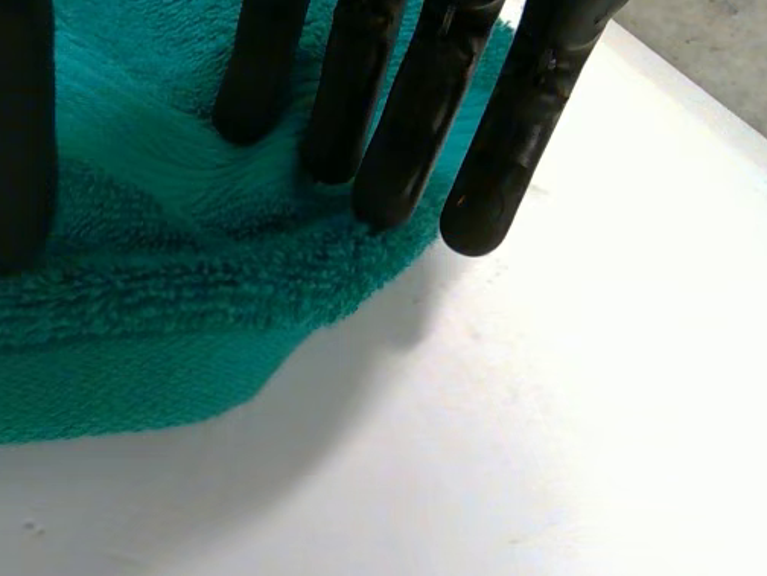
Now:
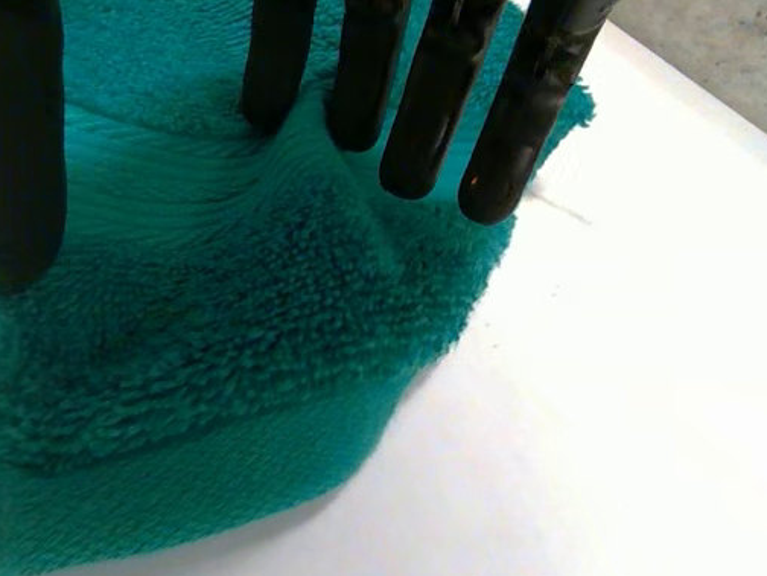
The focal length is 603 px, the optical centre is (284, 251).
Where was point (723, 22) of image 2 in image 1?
out of view
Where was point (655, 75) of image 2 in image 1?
[623, 51]
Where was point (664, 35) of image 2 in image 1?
[636, 12]
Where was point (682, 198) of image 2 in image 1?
[637, 171]
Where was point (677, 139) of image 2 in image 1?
[639, 114]
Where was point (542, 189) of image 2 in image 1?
hidden
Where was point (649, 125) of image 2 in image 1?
[611, 99]
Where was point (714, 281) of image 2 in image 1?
[661, 252]
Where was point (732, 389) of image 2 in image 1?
[668, 356]
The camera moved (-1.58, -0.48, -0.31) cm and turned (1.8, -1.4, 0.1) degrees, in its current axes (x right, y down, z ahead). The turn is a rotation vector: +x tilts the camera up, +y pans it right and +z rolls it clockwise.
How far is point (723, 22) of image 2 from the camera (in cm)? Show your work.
In image 1: out of view, so can't triangulate
Estimated depth: about 57.8 cm
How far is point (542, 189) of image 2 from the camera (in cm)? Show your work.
In image 1: hidden, so can't triangulate
Estimated depth: about 23.5 cm
